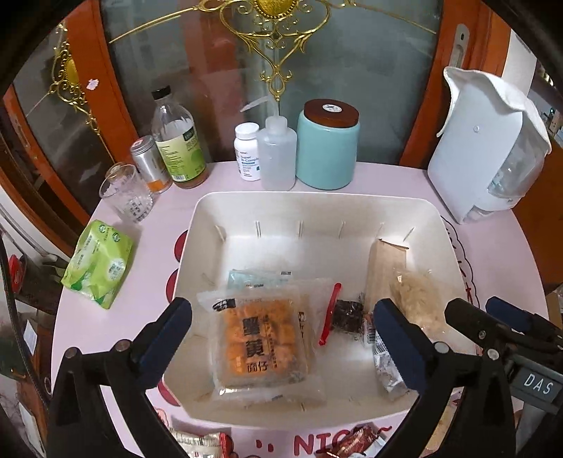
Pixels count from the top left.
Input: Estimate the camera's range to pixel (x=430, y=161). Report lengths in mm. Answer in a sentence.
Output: I'd say 356 millimeters.
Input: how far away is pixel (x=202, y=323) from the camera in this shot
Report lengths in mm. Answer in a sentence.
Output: It's about 217 millimeters away.
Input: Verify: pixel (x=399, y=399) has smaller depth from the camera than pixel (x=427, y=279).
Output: Yes
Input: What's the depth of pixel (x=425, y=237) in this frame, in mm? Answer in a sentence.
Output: That's 261 millimeters.
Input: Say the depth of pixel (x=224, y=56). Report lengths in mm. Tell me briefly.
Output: About 263 millimeters.
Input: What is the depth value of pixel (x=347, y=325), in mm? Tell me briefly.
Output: Maybe 237 millimeters.
